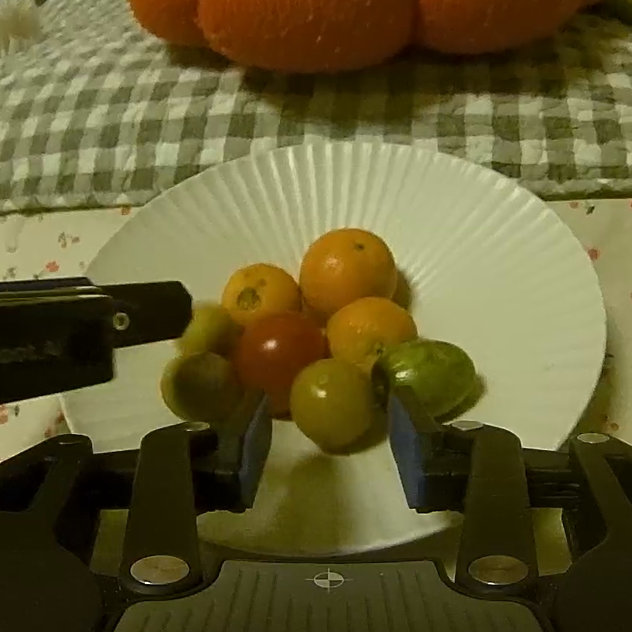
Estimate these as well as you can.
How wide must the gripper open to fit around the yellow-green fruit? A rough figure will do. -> 3 centimetres.
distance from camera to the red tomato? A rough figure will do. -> 20 centimetres.
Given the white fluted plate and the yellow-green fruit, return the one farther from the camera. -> The white fluted plate.
